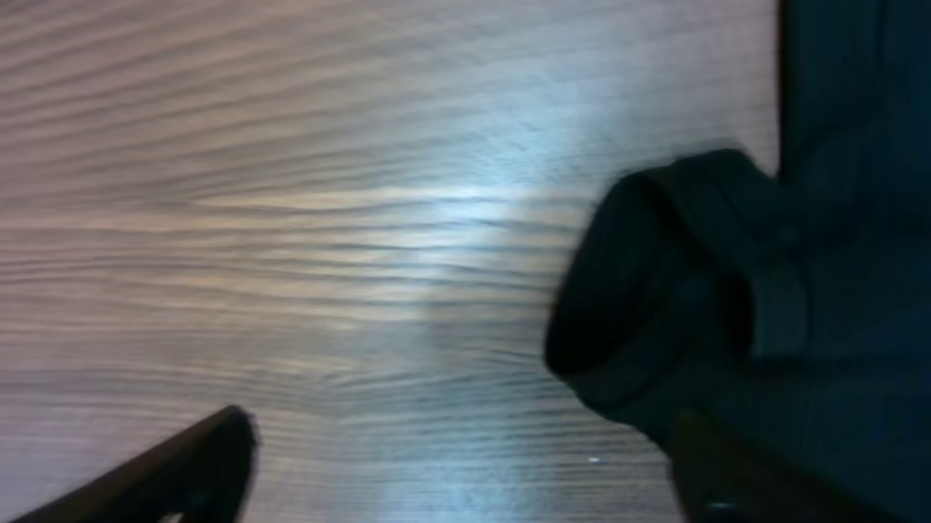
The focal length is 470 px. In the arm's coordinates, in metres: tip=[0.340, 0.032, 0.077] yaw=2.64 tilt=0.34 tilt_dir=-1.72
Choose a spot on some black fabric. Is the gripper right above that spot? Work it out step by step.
Black fabric: at (742, 310)
Where the gripper would land: (490, 326)
Gap right in the picture ≈ 0.085 m
Gap up in the picture ≈ 0.011 m
Picture right, in the arm's axes = (cos(yaw), sin(yaw)) = (cos(2.64), sin(2.64)) = (-0.877, 0.481)
Picture up, in the arm's axes = (-sin(yaw), cos(yaw)) = (-0.481, -0.877)
Move = gap right × picture right + gap up × picture up = 0.085 × (-0.877, 0.481) + 0.011 × (-0.481, -0.877) = (-0.080, 0.031) m
Goal = tip + move = (0.340, 0.032) + (-0.080, 0.031) = (0.260, 0.063) m
Distance to move = √((-0.080)² + 0.031²) = 0.086 m
Lined up (within 0.02 m)? 0.086 ≥ 0.02, so no
